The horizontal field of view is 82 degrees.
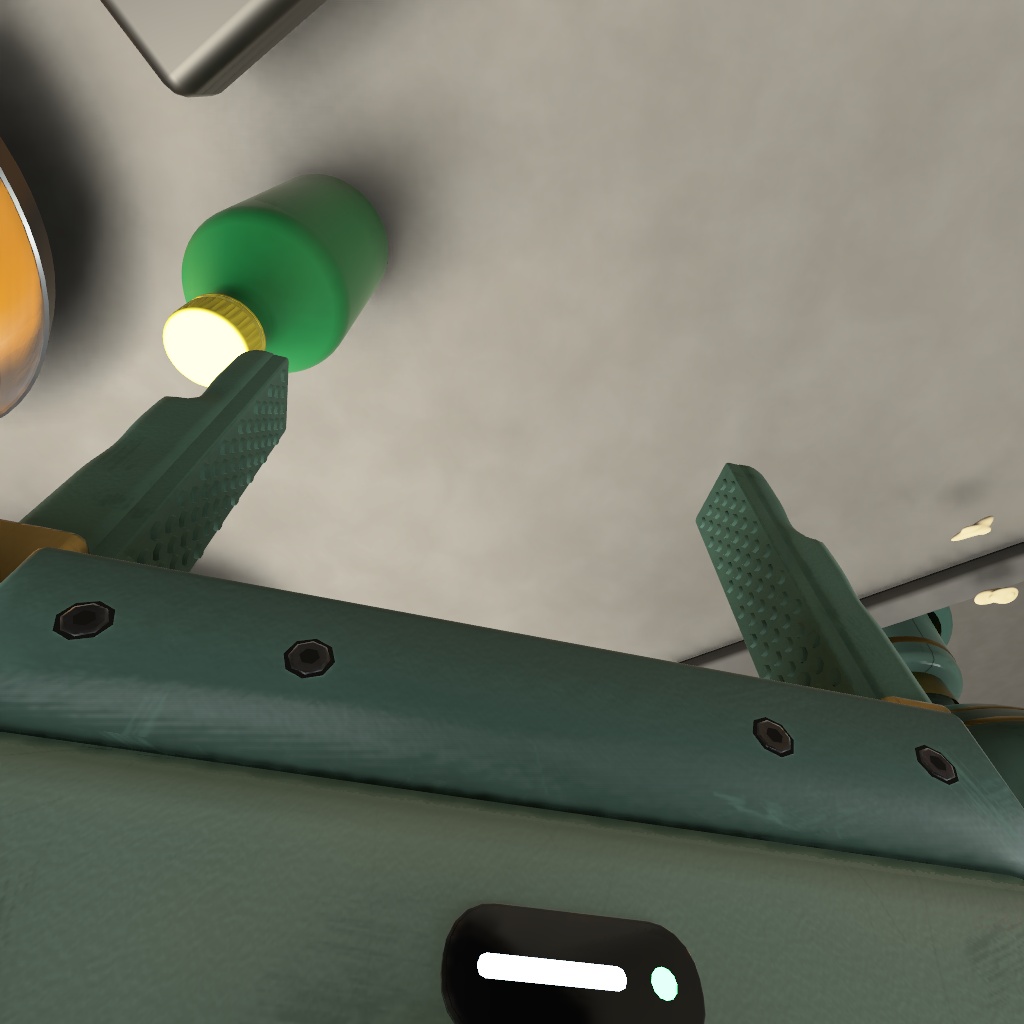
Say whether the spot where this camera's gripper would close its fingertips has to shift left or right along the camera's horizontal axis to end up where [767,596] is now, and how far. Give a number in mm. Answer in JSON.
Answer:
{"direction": "right", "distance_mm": 54}

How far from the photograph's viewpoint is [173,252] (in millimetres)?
326

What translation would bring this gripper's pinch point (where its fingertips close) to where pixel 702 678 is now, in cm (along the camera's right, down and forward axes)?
(2.3, 3.7, -8.2)

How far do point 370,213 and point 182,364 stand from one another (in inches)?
5.86

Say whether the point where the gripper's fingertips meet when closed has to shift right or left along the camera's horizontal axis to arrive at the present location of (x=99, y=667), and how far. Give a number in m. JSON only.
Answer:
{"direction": "left", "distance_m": 0.036}

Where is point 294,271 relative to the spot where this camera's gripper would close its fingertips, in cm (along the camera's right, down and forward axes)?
(-8.1, -7.3, 6.9)

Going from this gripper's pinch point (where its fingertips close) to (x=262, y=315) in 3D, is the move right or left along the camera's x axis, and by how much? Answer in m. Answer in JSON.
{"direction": "left", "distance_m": 0.089}

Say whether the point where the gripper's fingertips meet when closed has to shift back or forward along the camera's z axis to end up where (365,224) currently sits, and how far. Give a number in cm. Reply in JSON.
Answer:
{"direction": "forward", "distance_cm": 13.3}

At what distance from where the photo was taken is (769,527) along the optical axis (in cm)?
13.1

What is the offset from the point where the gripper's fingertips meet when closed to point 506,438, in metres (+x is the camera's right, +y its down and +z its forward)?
(-0.003, -0.032, 0.243)

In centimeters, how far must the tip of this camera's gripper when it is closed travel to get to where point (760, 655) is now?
7.6

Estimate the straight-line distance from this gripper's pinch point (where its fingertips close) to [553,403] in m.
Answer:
0.23

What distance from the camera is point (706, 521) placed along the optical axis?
0.517 feet

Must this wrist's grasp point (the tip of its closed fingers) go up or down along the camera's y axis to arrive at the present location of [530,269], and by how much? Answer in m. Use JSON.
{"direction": "up", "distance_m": 0.119}

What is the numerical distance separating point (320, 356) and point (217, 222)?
59 mm

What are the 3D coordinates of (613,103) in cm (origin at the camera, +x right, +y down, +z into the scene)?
(4.9, -19.7, 28.6)

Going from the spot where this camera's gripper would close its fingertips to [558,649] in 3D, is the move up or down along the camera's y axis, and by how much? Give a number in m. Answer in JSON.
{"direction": "down", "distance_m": 0.033}

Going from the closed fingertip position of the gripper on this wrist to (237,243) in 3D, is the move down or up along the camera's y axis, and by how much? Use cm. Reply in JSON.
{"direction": "up", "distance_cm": 8.1}

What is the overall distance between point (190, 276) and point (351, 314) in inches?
2.38

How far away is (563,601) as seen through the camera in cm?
48.4
